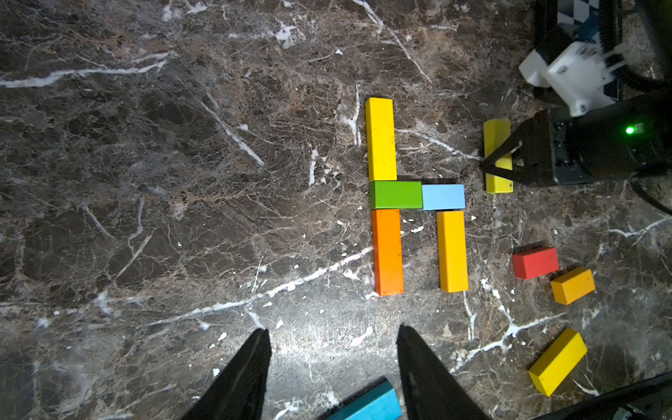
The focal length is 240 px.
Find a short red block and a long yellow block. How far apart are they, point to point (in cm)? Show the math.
Short red block: pixel (535, 263), depth: about 31.4 cm
Long yellow block: pixel (565, 352), depth: about 31.6 cm
Gap in the image plane: about 12.0 cm
Depth gap = 31.6 - 31.4 = 0.2 cm
Total distance = sqrt(gap in the image plane^2 + depth gap^2) = sqrt(12.0^2 + 0.2^2) = 12.0 cm
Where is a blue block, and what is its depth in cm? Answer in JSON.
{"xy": [376, 406], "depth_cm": 24.7}
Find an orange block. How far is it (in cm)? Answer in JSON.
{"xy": [388, 270], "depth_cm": 26.2}
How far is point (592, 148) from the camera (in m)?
0.20
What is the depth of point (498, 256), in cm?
31.9
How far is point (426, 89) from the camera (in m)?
0.31
